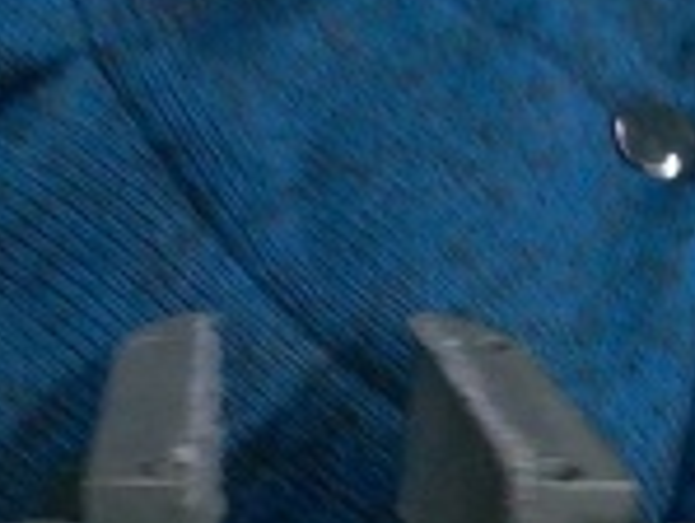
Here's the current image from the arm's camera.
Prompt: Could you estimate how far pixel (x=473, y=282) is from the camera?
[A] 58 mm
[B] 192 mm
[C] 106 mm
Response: [C]

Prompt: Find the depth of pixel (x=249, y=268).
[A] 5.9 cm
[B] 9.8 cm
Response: [B]

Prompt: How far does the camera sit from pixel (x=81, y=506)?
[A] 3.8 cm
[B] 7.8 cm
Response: [B]

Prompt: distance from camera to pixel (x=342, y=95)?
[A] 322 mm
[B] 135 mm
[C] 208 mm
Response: [B]

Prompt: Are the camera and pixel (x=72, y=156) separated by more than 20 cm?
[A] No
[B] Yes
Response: [A]

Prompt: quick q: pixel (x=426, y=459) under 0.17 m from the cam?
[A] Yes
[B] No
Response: [A]

